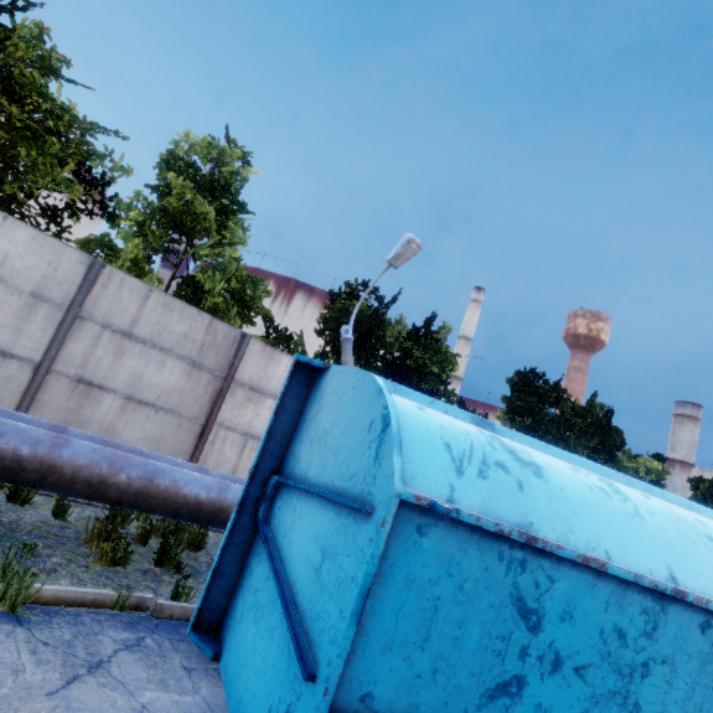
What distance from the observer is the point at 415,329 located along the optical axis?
690 inches

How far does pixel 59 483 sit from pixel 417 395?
3769 millimetres

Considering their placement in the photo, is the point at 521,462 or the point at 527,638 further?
the point at 521,462

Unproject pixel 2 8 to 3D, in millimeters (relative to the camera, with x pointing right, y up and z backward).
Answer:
(-6412, 6300, -7877)

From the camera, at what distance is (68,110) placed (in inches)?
315

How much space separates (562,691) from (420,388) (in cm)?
1555

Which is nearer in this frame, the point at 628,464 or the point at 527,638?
the point at 527,638

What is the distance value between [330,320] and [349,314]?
0.66m

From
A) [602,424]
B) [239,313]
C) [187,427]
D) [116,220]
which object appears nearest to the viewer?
[187,427]

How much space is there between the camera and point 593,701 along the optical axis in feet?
10.4

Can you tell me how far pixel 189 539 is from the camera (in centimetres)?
726

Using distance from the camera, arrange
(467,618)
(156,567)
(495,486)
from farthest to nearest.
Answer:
(156,567)
(495,486)
(467,618)

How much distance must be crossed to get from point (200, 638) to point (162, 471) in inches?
74.7

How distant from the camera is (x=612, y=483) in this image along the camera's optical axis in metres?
4.10

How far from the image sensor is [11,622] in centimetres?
365

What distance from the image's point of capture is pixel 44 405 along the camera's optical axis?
23.1 ft

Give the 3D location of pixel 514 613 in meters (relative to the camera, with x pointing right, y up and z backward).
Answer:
(0.97, -1.60, -3.06)

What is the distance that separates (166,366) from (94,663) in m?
5.27

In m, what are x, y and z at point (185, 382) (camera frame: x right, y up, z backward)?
(-3.13, -0.45, -8.39)

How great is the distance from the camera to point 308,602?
3185mm

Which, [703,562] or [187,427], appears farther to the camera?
[187,427]

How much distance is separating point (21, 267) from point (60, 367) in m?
1.61

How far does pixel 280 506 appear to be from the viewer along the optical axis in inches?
168
